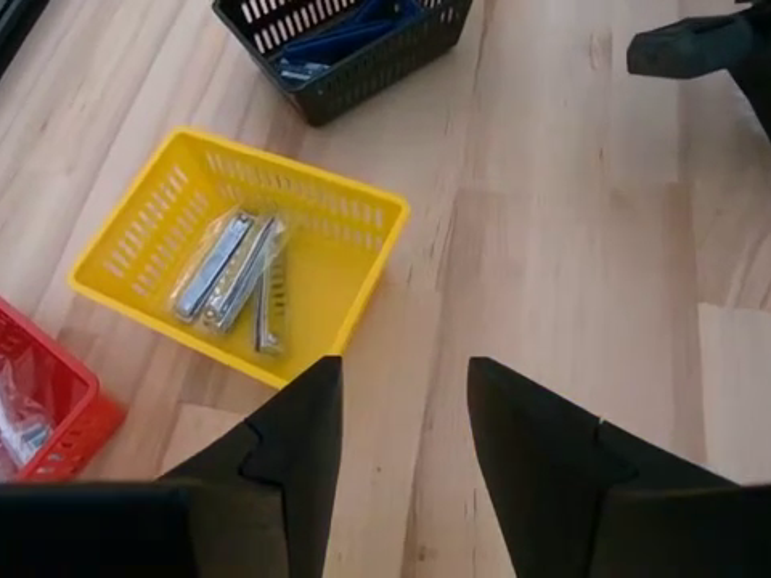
Q: Do the fingers need to come up or go down in the wrist cam's view to aim at the black bin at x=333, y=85?
A: up
Q: How far should the hand move laterally to line up with the yellow plastic basket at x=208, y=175? In meters, please.
A: 0.106 left
Q: how much up/down does the arm need to go, in the tool frame, to face the yellow plastic basket straight on
In meters, please.
A: 0.014 up
Q: Which way, and how far, should the hand shift sideways to be centered on the toothbrush at x=23, y=442? In meters, please.
A: 0.184 left
Q: what's the forward distance to the toothbrush at x=23, y=442 from the fingertips along the gripper's pointing direction
In meters, please.
A: 0.126
Q: Lateral shift needed to align the end effector with the black bin? In meters, please.
A: 0.029 left
Q: How far ahead, along the approach direction, is the black bin from the gripper fingers? In meters, please.
A: 0.260
Q: Where does the toothbrush at x=23, y=442 lie vertically with respect to the gripper's line of approach, according to the wrist camera? In meters, please.
A: 0.107 down
